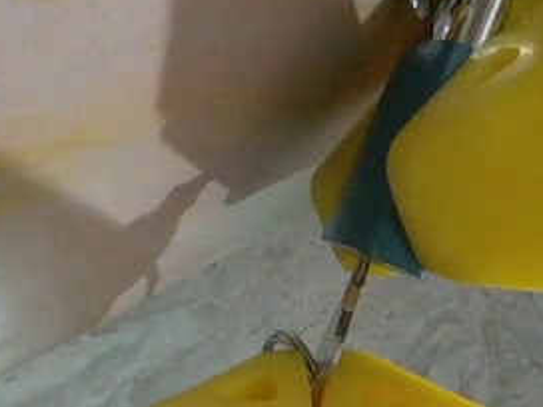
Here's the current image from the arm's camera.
At what distance from the camera does the spot at pixel [404, 360] appear? A rough figure will do. Write numbers in words.
three hundred sixteen millimetres

Estimate the distance between the camera and the spot at pixel [356, 386]. A rough figure will do. Write numbers in words.
eighty-three millimetres

How far into the scene is the spot at pixel [406, 394], counting from the camera? A rough figure will do. Write numbers in words.
eighty-one millimetres

Depth estimate for the spot at pixel [466, 338], please. A rough figure will do. Write numbers in words.
three hundred sixty millimetres

I want the one farther from the camera, the spot at pixel [314, 306] or the spot at pixel [462, 114].
the spot at pixel [314, 306]

distance the spot at pixel [406, 394] and the spot at pixel [466, 338]
A rough figure will do. Write numbers in words.
two hundred ninety-two millimetres

how about the spot at pixel [472, 206], is it farther than 100 millimetres from the camera
no

